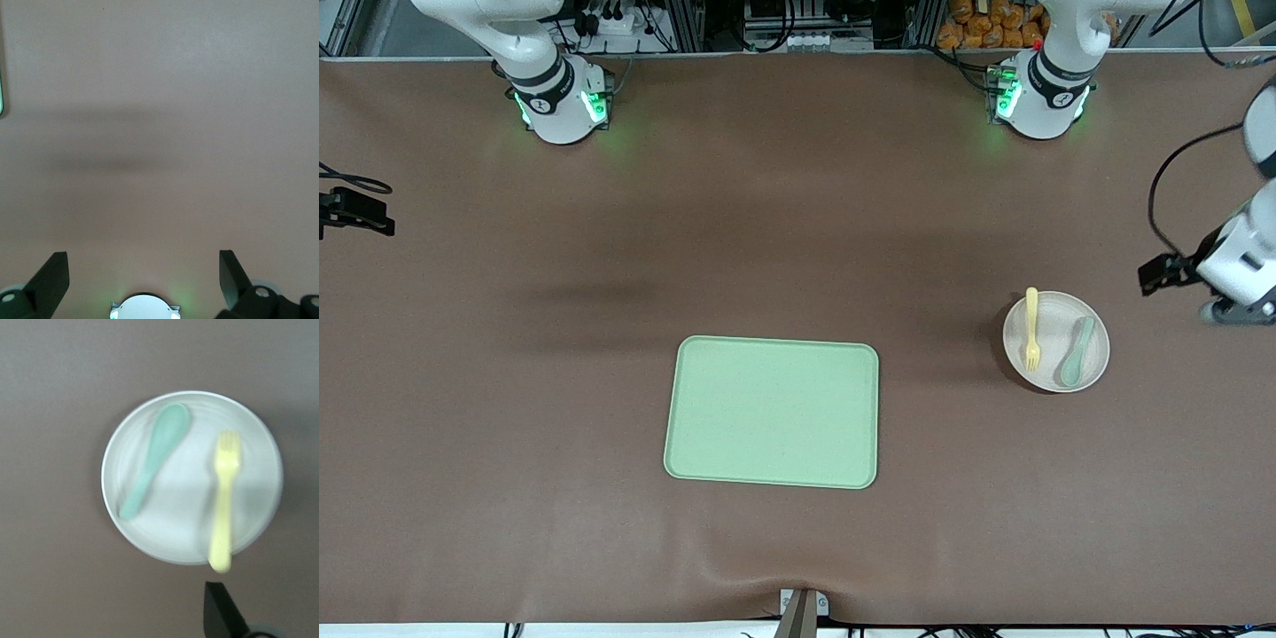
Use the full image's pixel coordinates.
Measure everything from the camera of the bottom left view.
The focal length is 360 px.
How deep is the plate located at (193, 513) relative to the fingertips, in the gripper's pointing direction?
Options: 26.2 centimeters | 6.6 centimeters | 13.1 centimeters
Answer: 26.2 centimeters
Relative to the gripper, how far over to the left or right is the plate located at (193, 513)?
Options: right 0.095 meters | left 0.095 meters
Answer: right 0.095 meters
